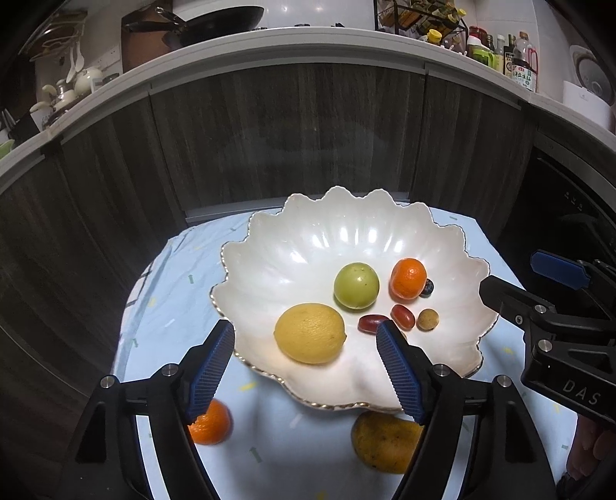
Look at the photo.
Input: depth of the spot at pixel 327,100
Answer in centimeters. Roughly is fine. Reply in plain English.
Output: Estimated at 39 cm.
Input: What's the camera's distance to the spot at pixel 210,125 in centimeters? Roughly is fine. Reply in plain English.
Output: Looks like 40 cm.
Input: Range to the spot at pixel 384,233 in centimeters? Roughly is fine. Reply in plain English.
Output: Roughly 31 cm.
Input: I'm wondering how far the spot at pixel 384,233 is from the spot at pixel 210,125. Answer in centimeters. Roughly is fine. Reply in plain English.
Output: Around 40 cm, point to point.
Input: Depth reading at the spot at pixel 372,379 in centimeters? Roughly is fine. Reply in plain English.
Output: Its depth is about 19 cm.
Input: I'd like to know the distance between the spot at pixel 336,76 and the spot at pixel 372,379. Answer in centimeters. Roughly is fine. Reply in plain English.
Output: approx 49 cm
